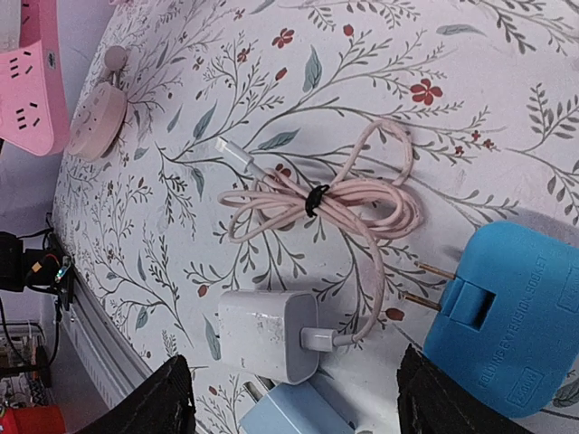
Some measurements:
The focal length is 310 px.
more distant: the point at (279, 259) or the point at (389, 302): the point at (279, 259)
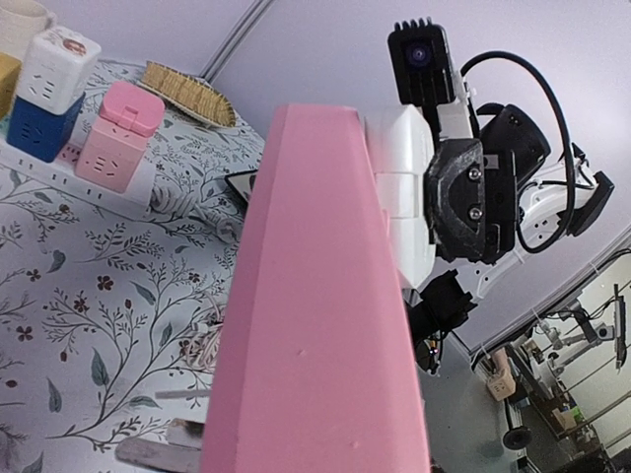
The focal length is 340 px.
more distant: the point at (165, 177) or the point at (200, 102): the point at (200, 102)
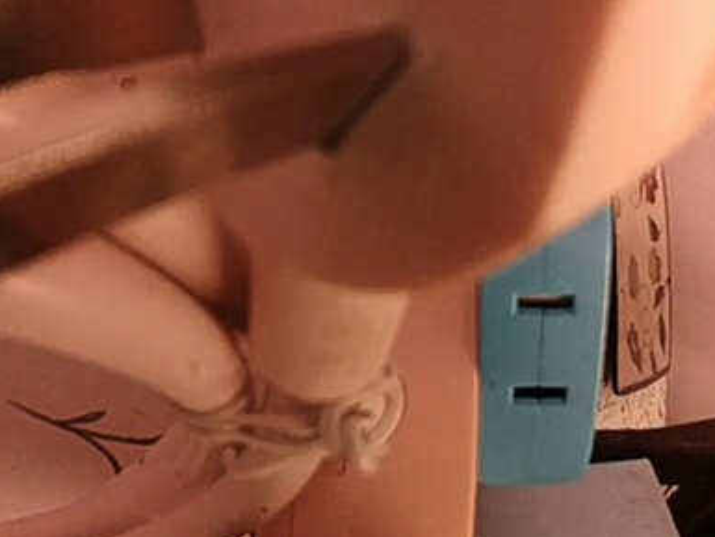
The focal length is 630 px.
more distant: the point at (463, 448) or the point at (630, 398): the point at (630, 398)
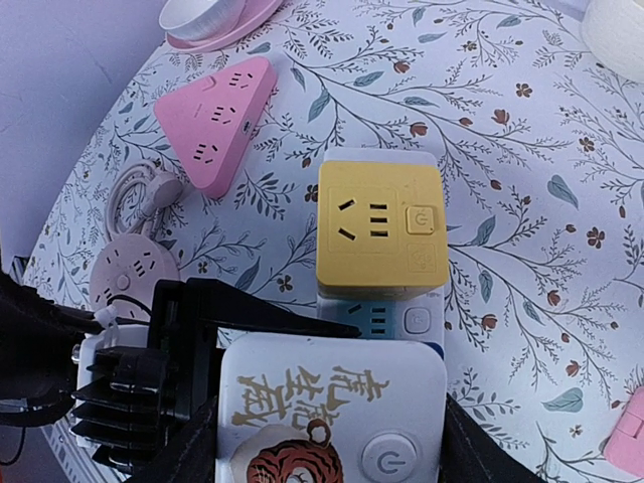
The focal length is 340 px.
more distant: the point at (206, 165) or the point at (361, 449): the point at (206, 165)
